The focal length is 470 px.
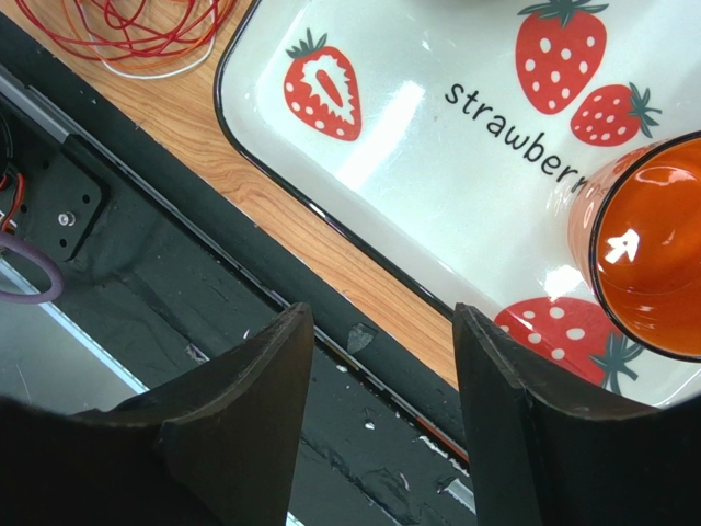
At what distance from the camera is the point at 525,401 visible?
0.071 metres

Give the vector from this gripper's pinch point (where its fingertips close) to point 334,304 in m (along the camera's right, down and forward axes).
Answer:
(-0.020, 0.012, 0.183)

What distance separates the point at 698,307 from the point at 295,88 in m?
0.251

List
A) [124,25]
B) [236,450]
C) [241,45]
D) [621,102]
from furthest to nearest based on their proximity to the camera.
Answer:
[124,25] → [241,45] → [621,102] → [236,450]

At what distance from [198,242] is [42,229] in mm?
121

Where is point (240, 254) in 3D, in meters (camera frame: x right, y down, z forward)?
(-0.079, -0.006, 0.347)

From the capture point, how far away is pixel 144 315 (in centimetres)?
35.5

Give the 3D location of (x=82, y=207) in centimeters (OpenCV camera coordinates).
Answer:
(-18.9, -3.9, 34.6)

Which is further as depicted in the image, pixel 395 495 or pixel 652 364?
pixel 395 495

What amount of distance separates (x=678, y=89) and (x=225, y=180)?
0.894ft

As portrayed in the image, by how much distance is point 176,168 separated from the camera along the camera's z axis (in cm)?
34.4

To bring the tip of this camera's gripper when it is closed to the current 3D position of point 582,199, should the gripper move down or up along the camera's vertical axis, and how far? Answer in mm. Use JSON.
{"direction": "up", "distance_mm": 48}

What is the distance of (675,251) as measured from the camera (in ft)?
0.787

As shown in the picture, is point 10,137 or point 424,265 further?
point 10,137

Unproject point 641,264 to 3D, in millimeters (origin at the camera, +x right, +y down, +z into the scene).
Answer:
(159, 1, 247)

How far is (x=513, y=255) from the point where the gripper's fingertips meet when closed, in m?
0.151

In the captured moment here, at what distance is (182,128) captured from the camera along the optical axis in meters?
0.325

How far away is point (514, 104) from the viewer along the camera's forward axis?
0.845ft

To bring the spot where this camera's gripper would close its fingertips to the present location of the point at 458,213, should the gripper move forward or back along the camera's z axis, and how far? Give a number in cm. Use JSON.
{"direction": "forward", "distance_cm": 12.8}

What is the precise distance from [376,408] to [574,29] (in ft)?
0.844

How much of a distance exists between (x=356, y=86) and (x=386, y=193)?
66 mm

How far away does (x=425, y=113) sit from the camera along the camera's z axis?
27.3 centimetres

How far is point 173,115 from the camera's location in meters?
0.325

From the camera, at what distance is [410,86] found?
273 millimetres

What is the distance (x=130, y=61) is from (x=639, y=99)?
12.55 inches

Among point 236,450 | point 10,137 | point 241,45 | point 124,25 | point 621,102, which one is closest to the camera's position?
point 236,450

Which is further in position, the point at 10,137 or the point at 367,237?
the point at 10,137
